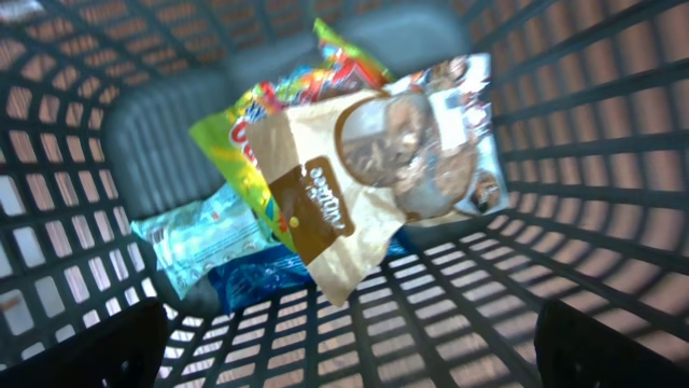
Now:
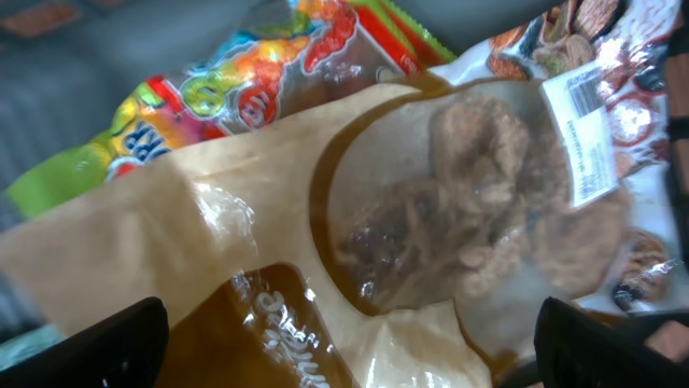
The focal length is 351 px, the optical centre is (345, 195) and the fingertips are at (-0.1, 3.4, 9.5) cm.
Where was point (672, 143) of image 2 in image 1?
[495, 127]
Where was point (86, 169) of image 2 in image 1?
[223, 123]
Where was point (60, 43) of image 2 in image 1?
[213, 66]
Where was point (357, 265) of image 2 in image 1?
[351, 163]
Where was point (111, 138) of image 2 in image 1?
[238, 108]
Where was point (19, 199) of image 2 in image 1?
[194, 136]
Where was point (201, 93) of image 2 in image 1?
[284, 90]
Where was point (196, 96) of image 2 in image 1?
[282, 91]
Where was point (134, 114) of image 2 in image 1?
[250, 98]
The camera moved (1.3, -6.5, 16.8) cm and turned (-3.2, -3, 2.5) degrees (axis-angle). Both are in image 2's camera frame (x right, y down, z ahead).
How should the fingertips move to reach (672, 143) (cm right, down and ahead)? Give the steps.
In image 1: (495, 127)
Lens distortion: small
Without the rotation = (495, 127) rotated by (3.2, 3, -2.5) degrees = (516, 97)
Shift in x = 516 − 672 = -156 px
Pixels from centre = 516 − 345 = 171 px
Depth = (focal length × move right − pixels from centre × move ahead) ÷ shift = (351 × 1.3 − 171 × 16.8) ÷ (-156) = (456.3 − 2872.8) ÷ (-156) = -2416.5 ÷ (-156) = 15.5 cm
Right of the camera ≈ 14.6 cm
Down from the camera ≈ -2.3 cm
From the fingertips = (right, down, depth) − fingertips = (14.6, -2.3, 15.5) − (-0.1, 3.4, 9.5) = (14.7, -5.7, 6.0) cm
Between the fingers? no
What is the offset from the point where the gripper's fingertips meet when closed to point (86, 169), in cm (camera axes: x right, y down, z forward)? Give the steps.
In image 1: (223, 123)
Lens distortion: small
Without the rotation = (223, 123) rotated by (3.2, 3, -2.5) degrees = (238, 109)
Shift in x = 238 − 86 = 152 px
Pixels from centre = 238 − 345 = -107 px
Depth = (focal length × move right − pixels from centre × move ahead) ÷ shift = (351 × 1.3 − (-107) × 16.8) ÷ 152 = (456.3 − (-1797.6)) ÷ 152 = 2253.9 ÷ 152 = 14.8 cm
Right of the camera = (x − centre x) × depth ÷ focal length = (86 − 345) × 14.8 ÷ 351 = -10.9 cm
Down from the camera = (y − centre y) × depth ÷ focal length = (169 − 195) × 14.8 ÷ 351 = -1.1 cm
From the fingertips = (right, down, depth) − fingertips = (-10.9, -1.1, 14.8) − (-0.1, 3.4, 9.5) = (-10.8, -4.5, 5.3) cm
Between the fingers? no
